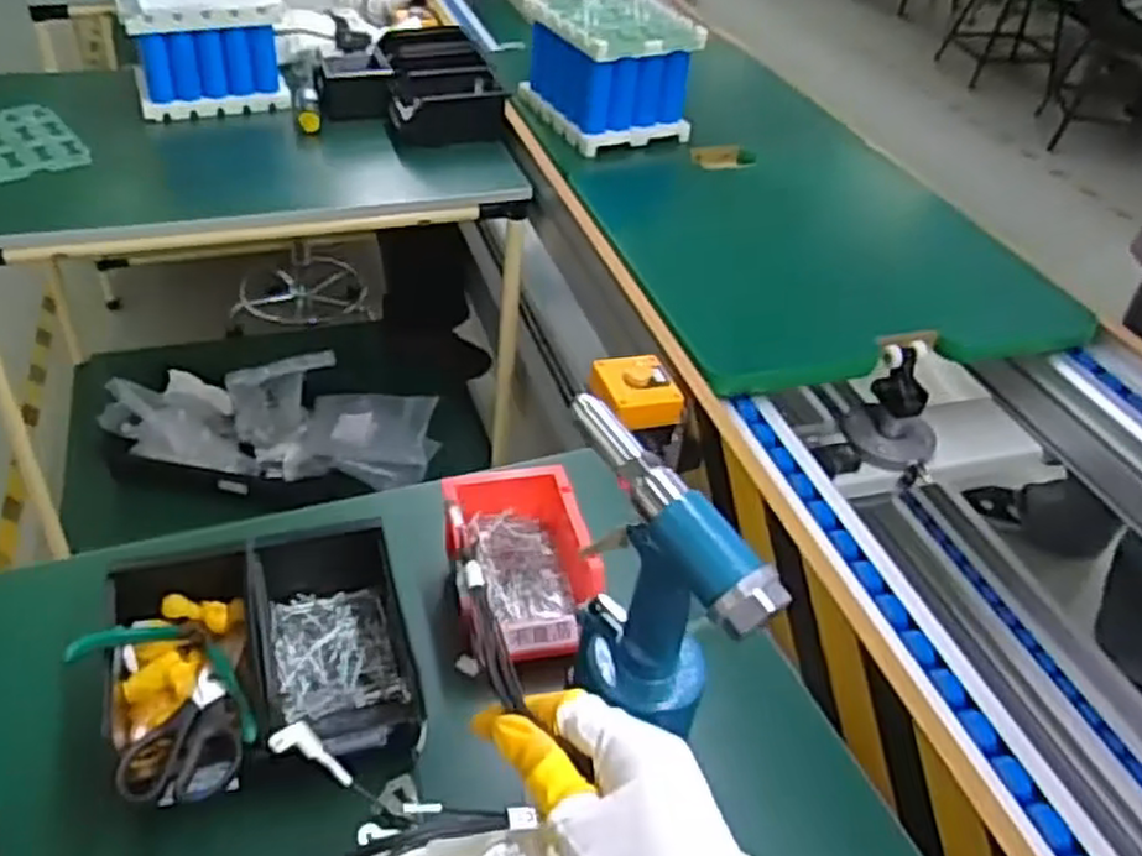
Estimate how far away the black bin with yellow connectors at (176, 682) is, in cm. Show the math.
Edges: (163, 560), (195, 803)
Real span ≈ 17.6 cm
Span in the image = √((195 - 163)² + (803 - 560)²) = 245 px
Focal length ≈ 930 px
Depth = focal length · real span / span in the image = 930 · 17.6 / 245 = 66.8 cm
